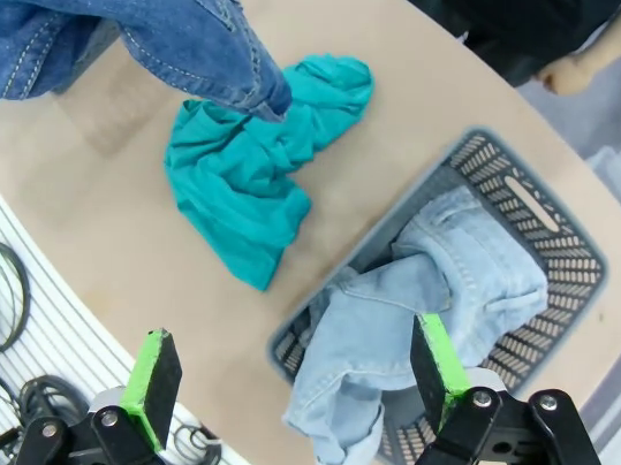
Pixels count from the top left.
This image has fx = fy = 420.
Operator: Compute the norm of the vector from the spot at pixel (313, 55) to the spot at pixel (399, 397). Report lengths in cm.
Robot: Straight line: 43.1 cm.
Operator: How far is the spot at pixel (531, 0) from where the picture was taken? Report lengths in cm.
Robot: Somewhere near 46.6 cm.
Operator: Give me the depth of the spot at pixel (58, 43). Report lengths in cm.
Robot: About 15.7 cm from the camera.
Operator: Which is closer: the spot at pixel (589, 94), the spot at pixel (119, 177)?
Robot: Closer: the spot at pixel (119, 177)
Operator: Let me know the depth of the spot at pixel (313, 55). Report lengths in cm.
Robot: Approximately 48.6 cm.
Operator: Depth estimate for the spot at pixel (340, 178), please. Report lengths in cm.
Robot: It's about 49.6 cm away.
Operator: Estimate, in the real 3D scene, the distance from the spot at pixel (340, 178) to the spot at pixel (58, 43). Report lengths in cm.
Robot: That's roughly 37.3 cm.
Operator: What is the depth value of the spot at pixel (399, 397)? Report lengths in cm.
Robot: Roughly 47.6 cm from the viewpoint.
